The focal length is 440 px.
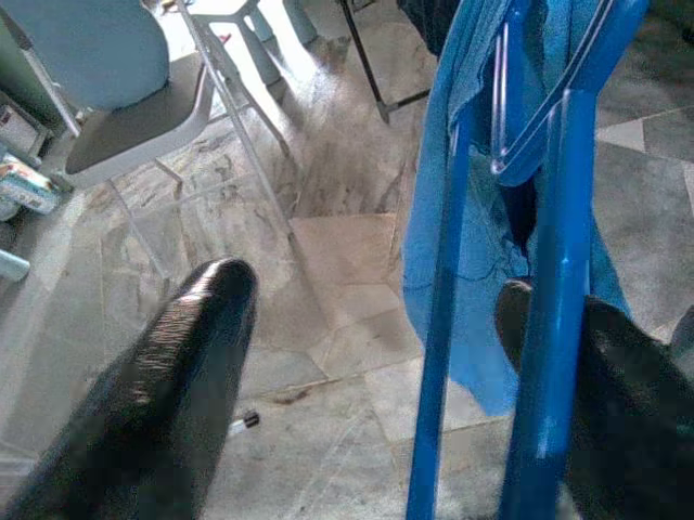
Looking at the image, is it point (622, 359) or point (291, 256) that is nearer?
point (622, 359)

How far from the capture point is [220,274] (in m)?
0.086

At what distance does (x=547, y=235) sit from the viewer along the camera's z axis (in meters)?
0.078

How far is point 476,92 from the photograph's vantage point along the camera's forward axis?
0.159 m

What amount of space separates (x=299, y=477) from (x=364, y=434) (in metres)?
0.152

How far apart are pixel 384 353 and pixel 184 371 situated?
898 millimetres

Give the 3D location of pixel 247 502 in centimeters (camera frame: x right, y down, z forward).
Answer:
(-20.2, 48.3, 86.7)

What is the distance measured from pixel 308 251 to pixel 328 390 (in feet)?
1.229

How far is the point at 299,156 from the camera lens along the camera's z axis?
137.2 cm

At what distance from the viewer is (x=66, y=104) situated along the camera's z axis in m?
1.134

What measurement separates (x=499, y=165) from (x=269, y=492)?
0.905 meters

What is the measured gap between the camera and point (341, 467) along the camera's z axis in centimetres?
84.3

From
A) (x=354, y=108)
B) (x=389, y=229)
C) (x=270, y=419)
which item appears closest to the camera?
(x=270, y=419)

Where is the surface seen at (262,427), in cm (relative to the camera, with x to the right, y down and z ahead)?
(-18.5, 36.0, 93.5)

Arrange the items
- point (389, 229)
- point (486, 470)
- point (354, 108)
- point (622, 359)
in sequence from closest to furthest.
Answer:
point (622, 359)
point (486, 470)
point (389, 229)
point (354, 108)

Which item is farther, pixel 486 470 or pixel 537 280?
pixel 486 470

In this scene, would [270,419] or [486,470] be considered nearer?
[486,470]

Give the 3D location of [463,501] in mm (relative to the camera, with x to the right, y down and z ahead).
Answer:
(195, 415, 746)

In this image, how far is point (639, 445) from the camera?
63 millimetres

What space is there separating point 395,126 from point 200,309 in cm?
131.2

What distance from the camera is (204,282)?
0.082 meters

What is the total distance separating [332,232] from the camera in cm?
116.3

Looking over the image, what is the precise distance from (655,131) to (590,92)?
1165 mm
